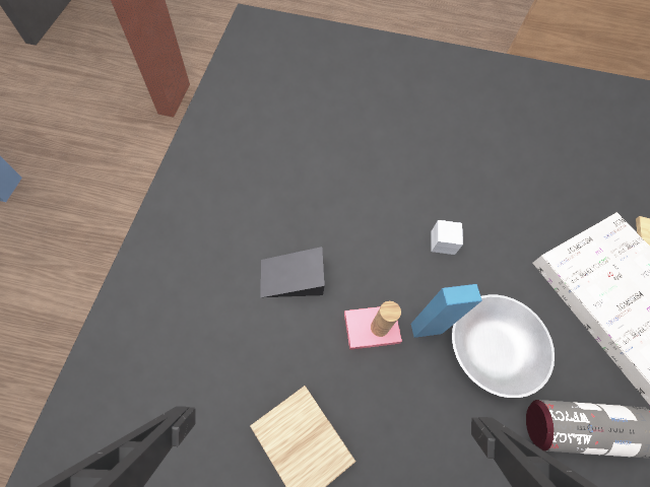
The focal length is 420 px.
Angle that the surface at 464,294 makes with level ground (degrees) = 0
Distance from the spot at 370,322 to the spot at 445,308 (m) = 0.12
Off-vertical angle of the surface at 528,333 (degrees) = 44
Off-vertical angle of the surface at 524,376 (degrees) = 47
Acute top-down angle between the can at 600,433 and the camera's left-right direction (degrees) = 3
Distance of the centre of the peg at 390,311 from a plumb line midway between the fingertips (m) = 0.16
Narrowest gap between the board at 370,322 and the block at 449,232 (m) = 0.10
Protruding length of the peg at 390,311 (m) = 0.07
